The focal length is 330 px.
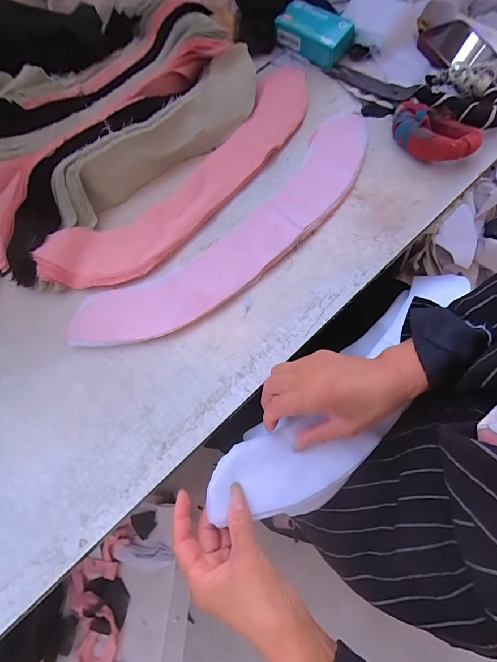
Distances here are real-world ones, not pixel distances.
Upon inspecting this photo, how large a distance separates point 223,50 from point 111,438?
494mm

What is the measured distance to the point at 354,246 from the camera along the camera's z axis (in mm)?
387

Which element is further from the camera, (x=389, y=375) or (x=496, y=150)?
(x=496, y=150)

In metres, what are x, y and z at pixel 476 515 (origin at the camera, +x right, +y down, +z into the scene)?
(0.132, 0.107, 0.194)

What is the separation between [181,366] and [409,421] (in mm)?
243

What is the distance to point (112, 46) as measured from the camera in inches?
16.71

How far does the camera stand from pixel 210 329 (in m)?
0.362

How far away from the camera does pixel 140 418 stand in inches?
13.23

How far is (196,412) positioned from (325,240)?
9.51 inches

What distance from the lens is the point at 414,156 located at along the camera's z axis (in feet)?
1.378

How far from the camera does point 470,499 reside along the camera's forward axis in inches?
7.84

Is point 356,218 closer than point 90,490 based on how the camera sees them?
No

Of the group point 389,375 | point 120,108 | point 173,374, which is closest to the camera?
point 389,375

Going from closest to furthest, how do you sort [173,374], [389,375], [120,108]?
[389,375] → [173,374] → [120,108]

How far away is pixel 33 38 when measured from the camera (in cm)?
39.9

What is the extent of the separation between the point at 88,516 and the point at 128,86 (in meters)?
0.475

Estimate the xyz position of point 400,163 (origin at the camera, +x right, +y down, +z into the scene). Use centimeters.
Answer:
(19.1, -21.0, 42.1)

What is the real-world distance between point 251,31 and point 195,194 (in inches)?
11.69

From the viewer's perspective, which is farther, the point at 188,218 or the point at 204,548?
the point at 188,218

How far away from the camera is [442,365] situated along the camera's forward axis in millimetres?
278

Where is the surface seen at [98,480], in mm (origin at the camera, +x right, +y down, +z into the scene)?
(-143, 142, 318)

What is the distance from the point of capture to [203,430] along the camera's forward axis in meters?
0.331

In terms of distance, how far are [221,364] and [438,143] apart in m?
0.358
